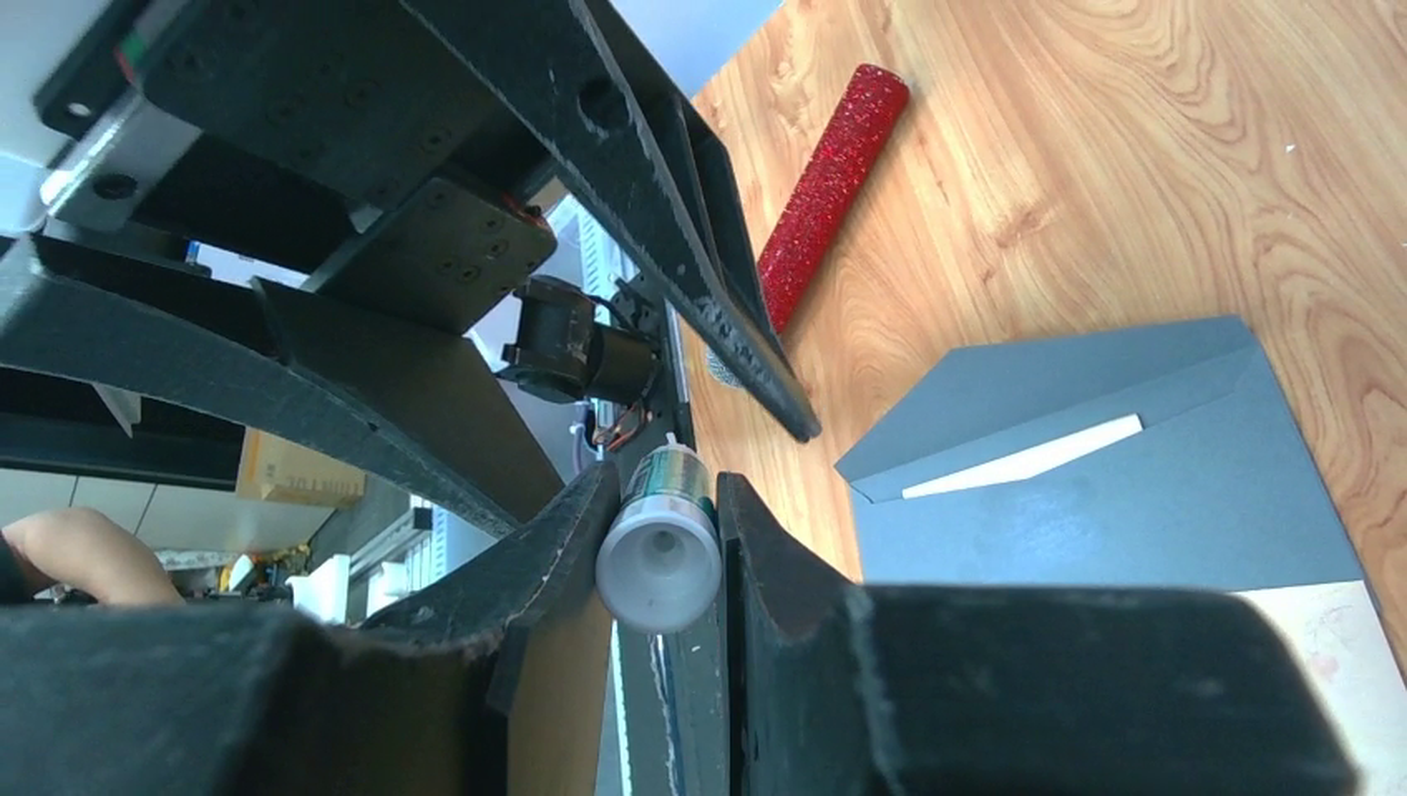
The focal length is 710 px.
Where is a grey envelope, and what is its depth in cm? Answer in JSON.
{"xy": [1193, 506], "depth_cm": 30.5}
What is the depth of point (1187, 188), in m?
0.335
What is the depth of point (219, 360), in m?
0.126
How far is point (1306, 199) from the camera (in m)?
0.299
